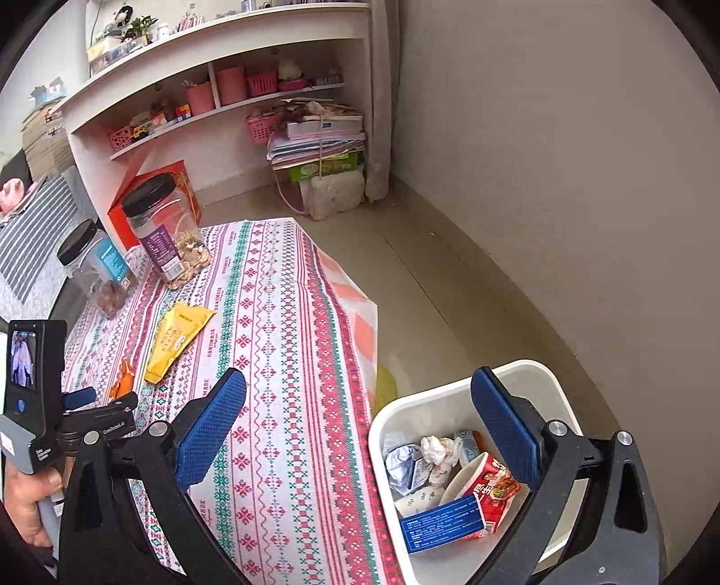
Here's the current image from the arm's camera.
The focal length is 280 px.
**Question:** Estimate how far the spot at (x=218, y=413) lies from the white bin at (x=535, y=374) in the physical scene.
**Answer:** 32.2 cm.

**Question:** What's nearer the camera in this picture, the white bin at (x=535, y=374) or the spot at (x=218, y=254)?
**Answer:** The white bin at (x=535, y=374).

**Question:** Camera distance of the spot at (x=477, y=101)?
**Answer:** 49.6 cm.

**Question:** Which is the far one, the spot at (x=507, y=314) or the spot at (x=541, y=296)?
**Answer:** The spot at (x=507, y=314).

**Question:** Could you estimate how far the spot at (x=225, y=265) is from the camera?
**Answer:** 40.5 cm.

